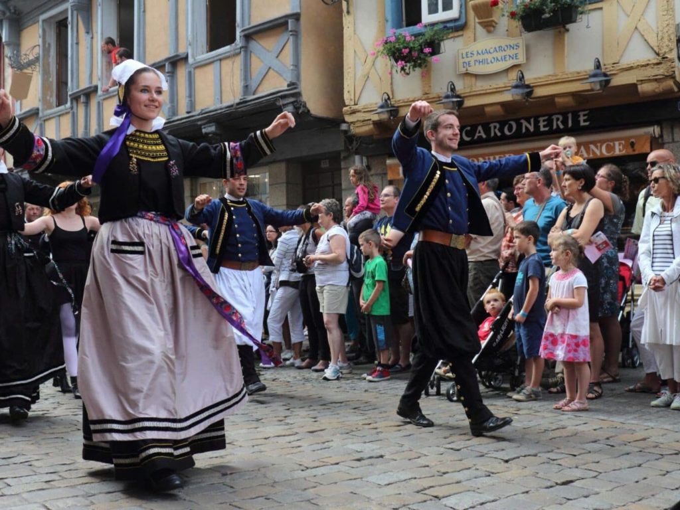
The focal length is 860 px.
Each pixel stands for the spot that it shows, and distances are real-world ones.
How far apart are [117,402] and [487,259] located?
4.90 m

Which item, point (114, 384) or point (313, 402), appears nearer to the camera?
point (114, 384)

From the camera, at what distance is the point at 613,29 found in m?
11.4

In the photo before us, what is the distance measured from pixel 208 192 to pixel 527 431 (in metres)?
13.2

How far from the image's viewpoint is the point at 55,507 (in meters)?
3.73

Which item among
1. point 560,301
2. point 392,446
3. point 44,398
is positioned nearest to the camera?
point 392,446

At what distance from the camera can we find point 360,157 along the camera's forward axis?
1447 cm

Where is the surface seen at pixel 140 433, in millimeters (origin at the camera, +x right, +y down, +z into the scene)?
(-926, 831, 3979)

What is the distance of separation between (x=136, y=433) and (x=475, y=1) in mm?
9772

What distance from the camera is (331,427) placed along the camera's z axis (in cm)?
564

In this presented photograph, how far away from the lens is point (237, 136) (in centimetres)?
1641

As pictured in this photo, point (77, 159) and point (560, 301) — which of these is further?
point (560, 301)

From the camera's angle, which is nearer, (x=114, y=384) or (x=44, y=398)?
(x=114, y=384)

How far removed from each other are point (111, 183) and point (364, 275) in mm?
5156

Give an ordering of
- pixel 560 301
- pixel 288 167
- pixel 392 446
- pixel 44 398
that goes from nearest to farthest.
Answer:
1. pixel 392 446
2. pixel 560 301
3. pixel 44 398
4. pixel 288 167

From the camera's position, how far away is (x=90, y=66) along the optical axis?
19.3 meters

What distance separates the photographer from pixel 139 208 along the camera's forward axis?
437cm

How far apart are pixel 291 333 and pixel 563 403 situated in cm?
438

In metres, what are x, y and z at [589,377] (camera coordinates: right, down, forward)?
(1.89, 0.93, 6.48)

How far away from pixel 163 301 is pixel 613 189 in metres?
4.98

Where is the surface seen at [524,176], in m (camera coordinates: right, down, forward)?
(1.82, -0.77, 8.41)

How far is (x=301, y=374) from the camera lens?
927 centimetres

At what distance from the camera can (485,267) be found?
27.0ft
